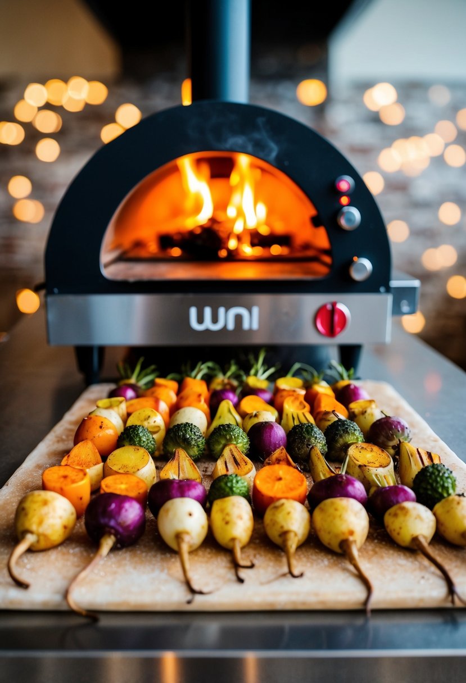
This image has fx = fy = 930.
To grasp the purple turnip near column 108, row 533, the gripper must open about 43 mm.
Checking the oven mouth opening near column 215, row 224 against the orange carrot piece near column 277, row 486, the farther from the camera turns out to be the oven mouth opening.
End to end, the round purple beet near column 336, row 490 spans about 49 mm.
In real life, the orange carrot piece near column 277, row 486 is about 49 mm long.
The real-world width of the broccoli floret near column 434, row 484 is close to 39 mm.
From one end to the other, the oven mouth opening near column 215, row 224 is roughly 309 mm.
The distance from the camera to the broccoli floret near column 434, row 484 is 814 mm.
